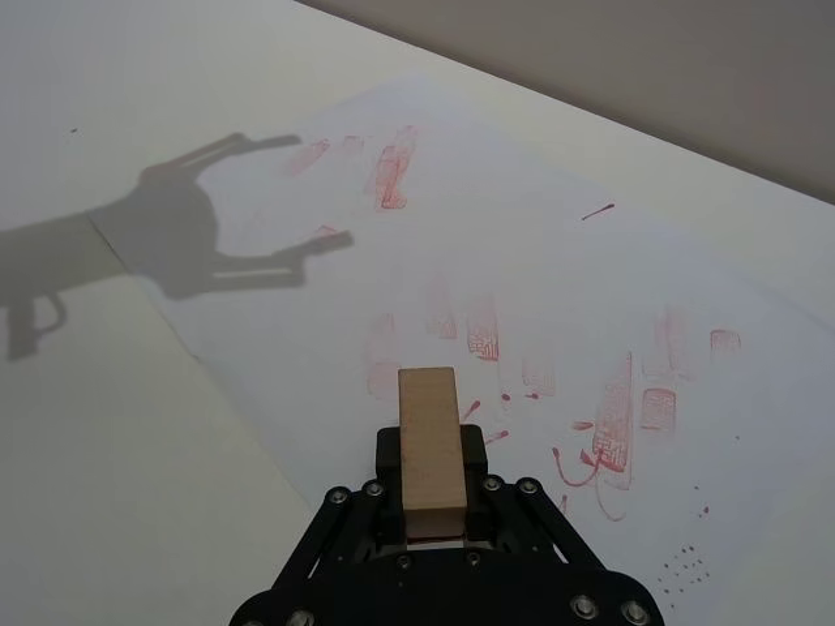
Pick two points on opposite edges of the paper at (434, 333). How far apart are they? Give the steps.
Actual size ~ 27.9 cm
Opposite edges: (209, 198), (759, 528)
Apparent size = sqrt((759 - 209)**2 + (528 - 198)**2) = 641 px
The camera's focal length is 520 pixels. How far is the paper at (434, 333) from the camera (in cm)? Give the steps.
Distance from the camera = focal length * actual size / apparent size = 520 * 27.9 / 641 = 22.6 cm
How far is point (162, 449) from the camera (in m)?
0.19
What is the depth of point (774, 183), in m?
0.27
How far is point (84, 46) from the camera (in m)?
0.36
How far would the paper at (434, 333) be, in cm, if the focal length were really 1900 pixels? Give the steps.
Distance from the camera = focal length * actual size / apparent size = 1900 * 27.9 / 641 = 82.7 cm
